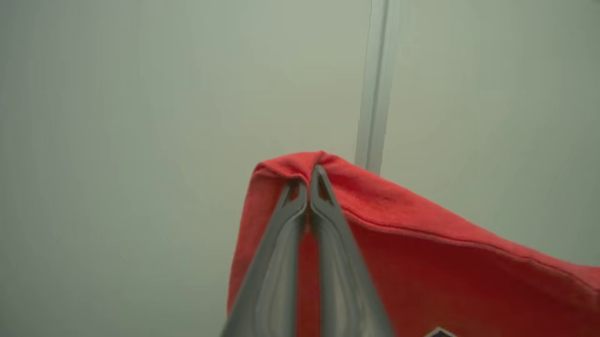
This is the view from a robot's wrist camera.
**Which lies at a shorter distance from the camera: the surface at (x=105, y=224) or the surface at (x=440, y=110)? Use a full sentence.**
Between the surface at (x=105, y=224) and the surface at (x=440, y=110), the lens is nearest to the surface at (x=105, y=224).

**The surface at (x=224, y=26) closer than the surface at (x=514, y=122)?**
yep

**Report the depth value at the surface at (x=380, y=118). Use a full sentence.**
The surface at (x=380, y=118) has a depth from the camera of 20 in.

